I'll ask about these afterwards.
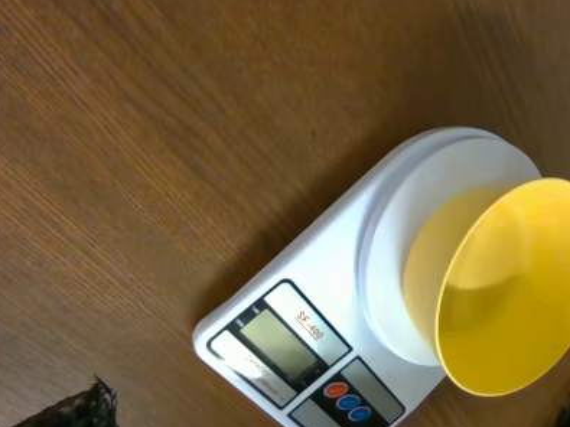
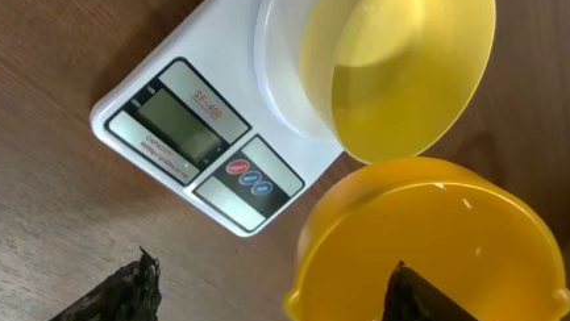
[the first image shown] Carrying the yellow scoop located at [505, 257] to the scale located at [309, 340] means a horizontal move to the left in the frame.
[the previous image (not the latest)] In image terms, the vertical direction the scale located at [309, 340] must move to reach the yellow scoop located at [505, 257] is up.
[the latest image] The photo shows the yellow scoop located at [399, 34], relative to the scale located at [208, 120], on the right.
